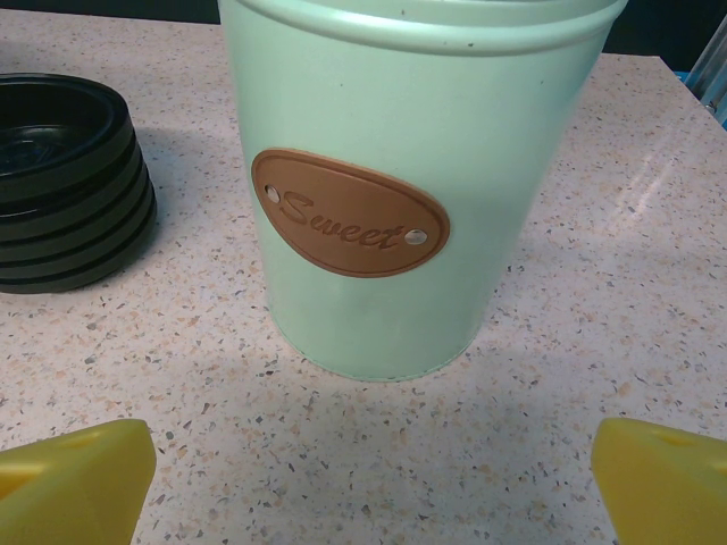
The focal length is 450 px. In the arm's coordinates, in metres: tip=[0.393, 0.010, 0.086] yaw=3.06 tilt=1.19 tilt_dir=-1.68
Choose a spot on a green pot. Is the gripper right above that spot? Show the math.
Green pot: at (386, 193)
Where the gripper would land: (354, 528)
Gap right in the image ≈ 0.002 m
Gap up in the image ≈ 0.051 m
Image right, in the arm's axes = (cos(yaw), sin(yaw)) = (cos(3.06), sin(3.06)) = (-0.997, 0.082)
Image up, in the arm's axes = (-sin(yaw), cos(yaw)) = (-0.082, -0.997)
Move = gap right * image right + gap up * image up = 0.002 * (-0.997, 0.082) + 0.051 * (-0.082, -0.997) = (-0.006, -0.051) m
New position = tip + move = (0.393, 0.010) + (-0.006, -0.051) = (0.387, -0.041) m
Length of the move = sqrt((-0.006)^2 + (-0.051)^2) = 0.051 m
Lined up (within 0.02 m)? 0.051 >= 0.02, so no
